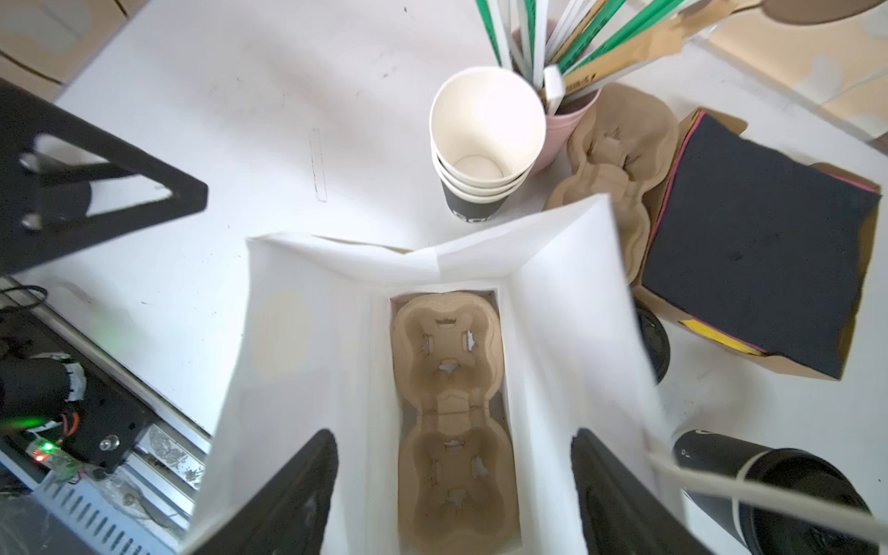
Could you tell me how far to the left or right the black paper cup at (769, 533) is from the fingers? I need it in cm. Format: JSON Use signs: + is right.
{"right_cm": 22}
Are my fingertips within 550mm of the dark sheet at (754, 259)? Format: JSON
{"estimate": true}
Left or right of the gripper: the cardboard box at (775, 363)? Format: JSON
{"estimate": "right"}
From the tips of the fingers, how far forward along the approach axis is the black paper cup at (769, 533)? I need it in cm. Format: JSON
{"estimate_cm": 6}
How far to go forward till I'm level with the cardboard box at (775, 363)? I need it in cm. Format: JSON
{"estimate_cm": 19}
